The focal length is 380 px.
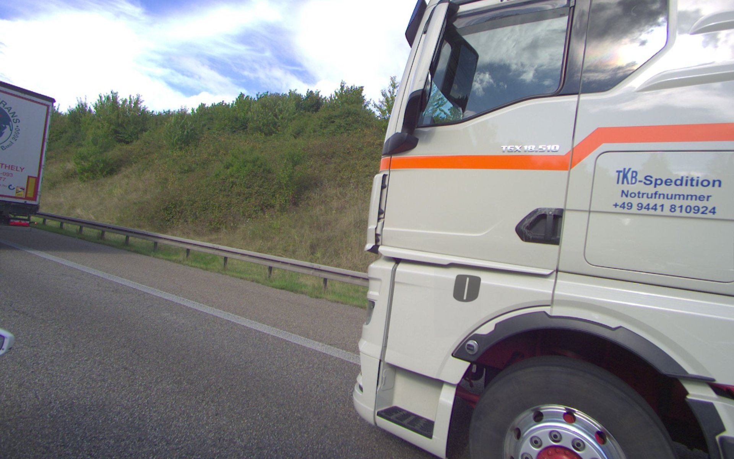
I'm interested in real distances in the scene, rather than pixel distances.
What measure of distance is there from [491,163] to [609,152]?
587 millimetres

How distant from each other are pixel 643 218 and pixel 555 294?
54 cm

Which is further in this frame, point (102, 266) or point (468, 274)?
point (102, 266)

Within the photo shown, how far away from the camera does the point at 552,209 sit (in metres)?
2.06

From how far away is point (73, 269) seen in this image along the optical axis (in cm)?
846

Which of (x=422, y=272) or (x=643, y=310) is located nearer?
(x=643, y=310)

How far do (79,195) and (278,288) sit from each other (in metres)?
28.2

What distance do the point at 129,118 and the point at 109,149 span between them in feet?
50.6

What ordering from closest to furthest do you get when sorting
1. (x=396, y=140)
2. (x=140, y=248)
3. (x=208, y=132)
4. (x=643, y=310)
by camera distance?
(x=643, y=310) → (x=396, y=140) → (x=140, y=248) → (x=208, y=132)

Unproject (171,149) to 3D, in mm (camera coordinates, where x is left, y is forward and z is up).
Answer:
(17217, 33014, 7589)

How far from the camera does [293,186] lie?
1982 centimetres

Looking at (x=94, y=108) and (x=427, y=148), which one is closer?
(x=427, y=148)

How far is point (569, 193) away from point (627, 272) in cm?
47

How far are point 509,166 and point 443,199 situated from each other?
16.9 inches

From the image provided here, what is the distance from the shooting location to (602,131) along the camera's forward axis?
194cm

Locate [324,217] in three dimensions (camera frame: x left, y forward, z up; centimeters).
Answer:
(198, 1691, 95)

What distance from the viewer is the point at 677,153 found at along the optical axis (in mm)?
1789

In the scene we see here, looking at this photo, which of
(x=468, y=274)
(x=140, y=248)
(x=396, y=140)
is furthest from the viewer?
(x=140, y=248)

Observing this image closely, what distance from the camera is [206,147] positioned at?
32047 mm

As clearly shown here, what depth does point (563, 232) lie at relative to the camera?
2.00 metres

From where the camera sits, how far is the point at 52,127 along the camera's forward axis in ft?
33.0

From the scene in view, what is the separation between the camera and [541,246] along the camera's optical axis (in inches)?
81.4

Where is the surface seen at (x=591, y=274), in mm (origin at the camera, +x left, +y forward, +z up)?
(-1153, 1955, -174)
